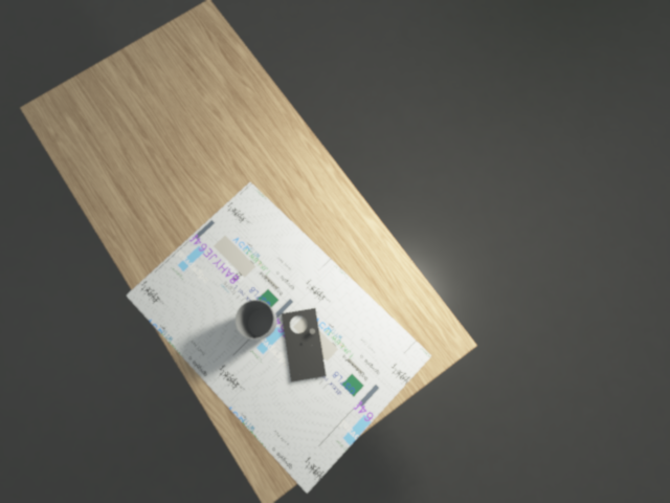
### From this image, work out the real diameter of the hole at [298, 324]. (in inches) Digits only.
1.8

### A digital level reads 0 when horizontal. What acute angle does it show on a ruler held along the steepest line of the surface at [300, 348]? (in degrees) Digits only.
1

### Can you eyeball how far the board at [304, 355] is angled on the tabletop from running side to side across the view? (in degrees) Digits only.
81

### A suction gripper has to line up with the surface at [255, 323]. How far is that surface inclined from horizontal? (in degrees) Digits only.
0

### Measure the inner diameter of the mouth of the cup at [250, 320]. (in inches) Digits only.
3.5

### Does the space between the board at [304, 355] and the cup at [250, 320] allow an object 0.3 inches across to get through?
yes

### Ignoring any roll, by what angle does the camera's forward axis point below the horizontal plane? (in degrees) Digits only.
76

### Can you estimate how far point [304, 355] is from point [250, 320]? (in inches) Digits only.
6.6

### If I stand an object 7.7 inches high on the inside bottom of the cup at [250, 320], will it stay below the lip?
no

